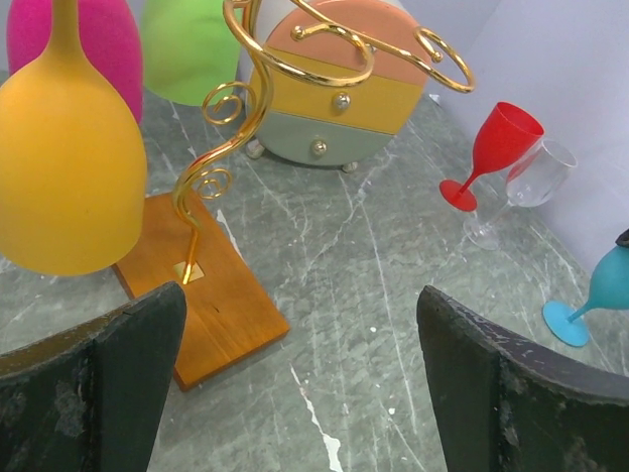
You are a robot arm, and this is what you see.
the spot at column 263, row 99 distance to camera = 0.309 m
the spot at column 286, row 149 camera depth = 0.603 m
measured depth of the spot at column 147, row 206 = 0.480 m
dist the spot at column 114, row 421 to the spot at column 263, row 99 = 0.253 m
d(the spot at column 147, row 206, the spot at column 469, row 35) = 0.770 m
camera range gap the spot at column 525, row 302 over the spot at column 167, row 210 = 0.157 m
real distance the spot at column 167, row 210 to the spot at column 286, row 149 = 0.193 m
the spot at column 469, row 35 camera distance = 0.908 m
